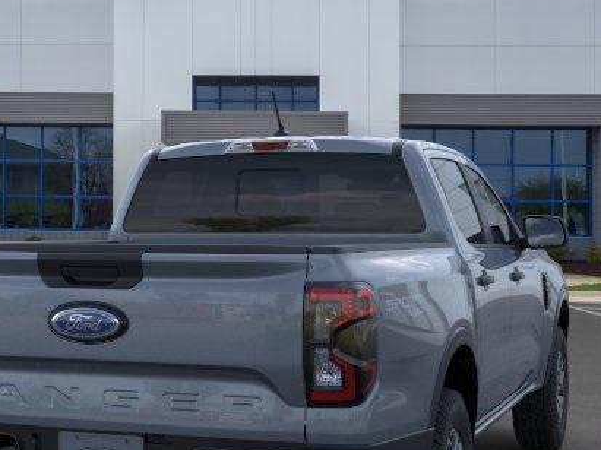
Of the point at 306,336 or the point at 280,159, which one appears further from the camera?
the point at 280,159

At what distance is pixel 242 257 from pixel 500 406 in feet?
8.31

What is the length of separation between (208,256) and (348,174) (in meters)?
1.76

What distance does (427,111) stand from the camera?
30.9 m

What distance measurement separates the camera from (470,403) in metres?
4.88

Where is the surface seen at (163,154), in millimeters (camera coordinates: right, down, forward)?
(-720, -372, 5600)

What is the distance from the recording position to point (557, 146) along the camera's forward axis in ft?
105

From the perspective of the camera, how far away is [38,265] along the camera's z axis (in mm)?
3848

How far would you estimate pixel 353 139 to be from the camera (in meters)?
5.29

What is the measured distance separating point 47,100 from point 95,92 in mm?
1426

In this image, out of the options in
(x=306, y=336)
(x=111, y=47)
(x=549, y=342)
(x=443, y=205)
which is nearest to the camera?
(x=306, y=336)

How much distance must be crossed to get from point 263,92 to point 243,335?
87.5 feet

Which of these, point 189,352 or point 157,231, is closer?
point 189,352

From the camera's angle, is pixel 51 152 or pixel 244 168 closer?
pixel 244 168

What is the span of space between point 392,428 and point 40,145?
29.4 m

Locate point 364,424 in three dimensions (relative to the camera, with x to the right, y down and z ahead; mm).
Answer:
(214, 669, 3628)

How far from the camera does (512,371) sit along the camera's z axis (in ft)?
19.2

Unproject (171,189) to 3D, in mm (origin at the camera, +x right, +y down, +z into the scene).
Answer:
(-665, -185, 5525)

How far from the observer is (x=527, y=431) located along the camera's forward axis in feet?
23.5

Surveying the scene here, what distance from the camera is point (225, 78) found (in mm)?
29736

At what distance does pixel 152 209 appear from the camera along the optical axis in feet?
18.1

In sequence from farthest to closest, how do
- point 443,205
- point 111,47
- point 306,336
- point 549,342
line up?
point 111,47, point 549,342, point 443,205, point 306,336

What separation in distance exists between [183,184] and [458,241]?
1.44m
